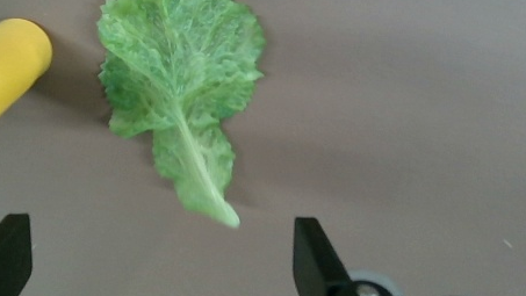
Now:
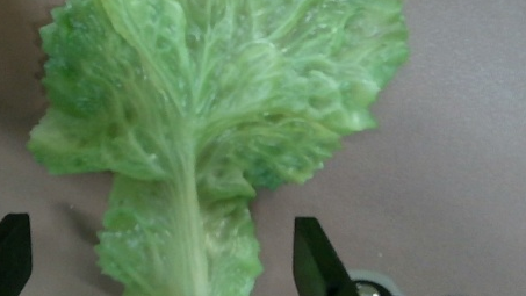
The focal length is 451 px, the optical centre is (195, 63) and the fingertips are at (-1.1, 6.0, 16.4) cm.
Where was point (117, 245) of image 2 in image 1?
[163, 161]
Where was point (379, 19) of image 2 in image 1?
[249, 26]
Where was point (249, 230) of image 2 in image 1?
[223, 138]
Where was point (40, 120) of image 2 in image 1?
[111, 116]
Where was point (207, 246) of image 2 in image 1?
[202, 151]
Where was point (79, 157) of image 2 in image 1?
[133, 127]
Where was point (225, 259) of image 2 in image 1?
[213, 155]
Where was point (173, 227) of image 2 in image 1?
[184, 147]
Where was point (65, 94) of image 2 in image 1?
[118, 101]
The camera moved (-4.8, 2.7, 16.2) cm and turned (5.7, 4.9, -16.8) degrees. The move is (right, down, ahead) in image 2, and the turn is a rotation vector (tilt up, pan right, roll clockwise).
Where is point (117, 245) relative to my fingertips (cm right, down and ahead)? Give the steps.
Match in image 1: (163, 161)
Lens distortion: small
Without the rotation = (163, 161) rotated by (-5.7, -4.9, 16.8) degrees = (88, 190)
Parallax in y = 190 - 245 = -55 px
Pixels from centre = 190 - 63 = 127 px
Depth = (focal length * move down - pixels from centre * move ahead) / parallax = (451 * 2.7 - 127 * 16.2) / (-55) = (1217.7 - 2057.4) / (-55) = -839.7 / (-55) = 15.3 cm
Right of the camera = (x - centre x) * depth / focal length = (117 - 195) * 15.3 / 451 = -2.6 cm
Down from the camera = (y - centre y) * depth / focal length = (245 - 63) * 15.3 / 451 = 6.2 cm
From the fingertips = (right, down, depth) - fingertips = (-2.6, 6.2, 15.3) - (-1.1, 6.0, 16.4) = (-1.5, 0.2, -1.1) cm
Between the fingers? yes
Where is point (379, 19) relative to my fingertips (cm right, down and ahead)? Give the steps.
Match in image 1: (249, 26)
Lens distortion: small
Without the rotation = (249, 26) rotated by (-5.7, -4.9, 16.8) degrees = (212, 82)
Parallax in x = 212 - 379 = -167 px
Pixels from centre = 212 - 195 = 17 px
Depth = (focal length * move right - pixels from centre * move ahead) / parallax = (451 * (-4.8) - 17 * 16.2) / (-167) = (-2164.8 - 275.4) / (-167) = -2440.2 / (-167) = 14.6 cm
Right of the camera = (x - centre x) * depth / focal length = (379 - 195) * 14.6 / 451 = 6.0 cm
Down from the camera = (y - centre y) * depth / focal length = (19 - 63) * 14.6 / 451 = -1.4 cm
From the fingertips = (right, down, depth) - fingertips = (6.0, -1.4, 14.6) - (-1.1, 6.0, 16.4) = (7.1, -7.4, -1.8) cm
Between the fingers? no
